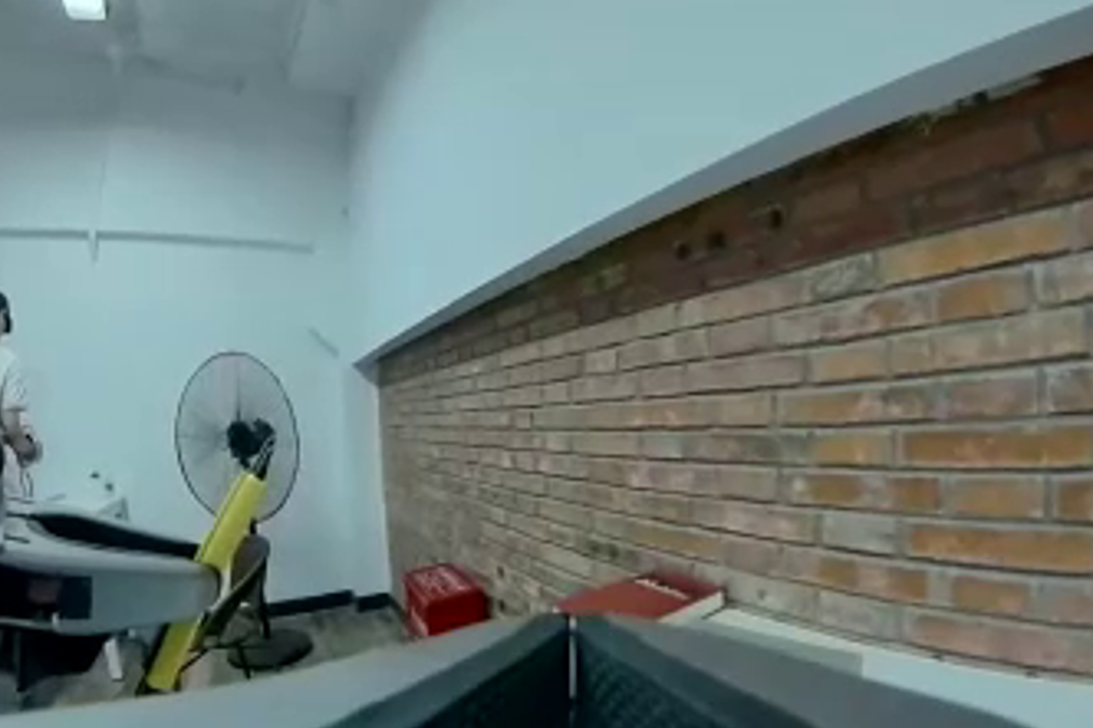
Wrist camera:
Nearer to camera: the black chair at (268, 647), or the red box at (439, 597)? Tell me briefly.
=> The red box is nearer the lens.
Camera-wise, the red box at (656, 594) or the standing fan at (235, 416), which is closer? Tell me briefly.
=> The red box.
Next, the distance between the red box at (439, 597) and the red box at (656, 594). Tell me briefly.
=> Just about 93.3 cm.
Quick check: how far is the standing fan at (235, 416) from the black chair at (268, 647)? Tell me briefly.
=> That's roughly 104.8 cm.
